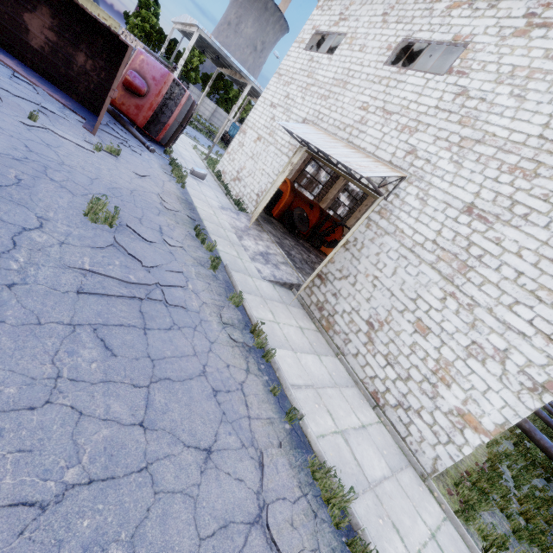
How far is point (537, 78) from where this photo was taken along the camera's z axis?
23.1ft

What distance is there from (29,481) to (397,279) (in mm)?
8272

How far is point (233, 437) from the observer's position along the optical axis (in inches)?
156

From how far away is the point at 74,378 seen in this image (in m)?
3.23

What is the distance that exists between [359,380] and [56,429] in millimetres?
6773

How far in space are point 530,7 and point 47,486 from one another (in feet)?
45.6

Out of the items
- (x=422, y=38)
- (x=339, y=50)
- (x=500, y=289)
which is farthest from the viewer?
(x=339, y=50)

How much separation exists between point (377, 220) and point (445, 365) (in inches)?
186

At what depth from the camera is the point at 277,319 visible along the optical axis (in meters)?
7.74

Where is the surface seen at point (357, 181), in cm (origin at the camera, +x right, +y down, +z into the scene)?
(291, -344, 997)

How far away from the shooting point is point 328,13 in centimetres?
1419

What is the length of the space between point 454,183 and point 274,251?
6619mm

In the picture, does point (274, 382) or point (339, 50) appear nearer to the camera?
point (274, 382)

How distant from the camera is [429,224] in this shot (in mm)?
7926

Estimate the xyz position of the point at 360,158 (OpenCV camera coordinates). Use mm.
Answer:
(2852, -3992, 9359)

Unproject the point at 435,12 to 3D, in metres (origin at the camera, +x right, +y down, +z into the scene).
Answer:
(5.59, -9.25, 9.69)

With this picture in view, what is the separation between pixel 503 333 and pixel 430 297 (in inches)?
66.9

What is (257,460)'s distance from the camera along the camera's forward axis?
390cm

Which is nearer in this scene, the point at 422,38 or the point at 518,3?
the point at 518,3

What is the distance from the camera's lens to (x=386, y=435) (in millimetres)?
6609

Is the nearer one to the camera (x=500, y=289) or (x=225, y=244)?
(x=500, y=289)

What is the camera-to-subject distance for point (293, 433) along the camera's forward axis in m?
4.75

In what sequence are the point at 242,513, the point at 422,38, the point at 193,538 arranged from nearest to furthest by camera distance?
the point at 193,538 < the point at 242,513 < the point at 422,38
